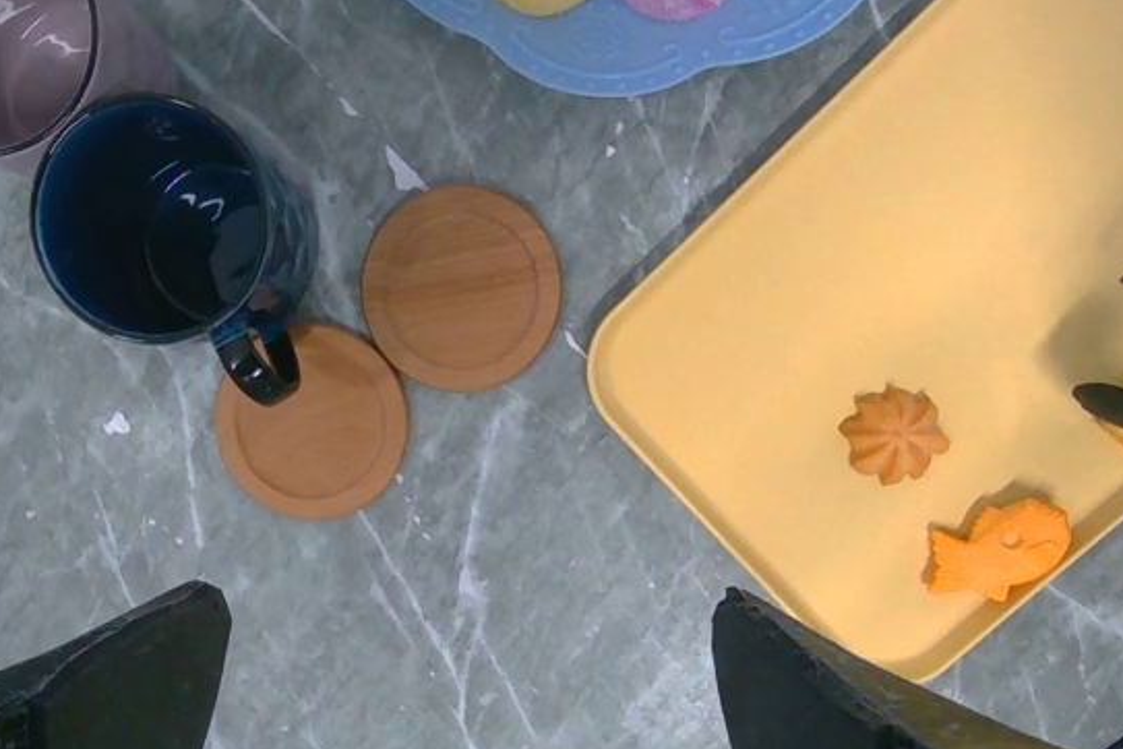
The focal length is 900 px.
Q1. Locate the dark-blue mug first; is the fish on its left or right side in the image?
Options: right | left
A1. right

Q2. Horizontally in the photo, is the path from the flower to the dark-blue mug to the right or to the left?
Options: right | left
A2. left

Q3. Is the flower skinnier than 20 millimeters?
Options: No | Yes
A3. No

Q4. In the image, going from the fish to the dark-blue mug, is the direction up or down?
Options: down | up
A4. up

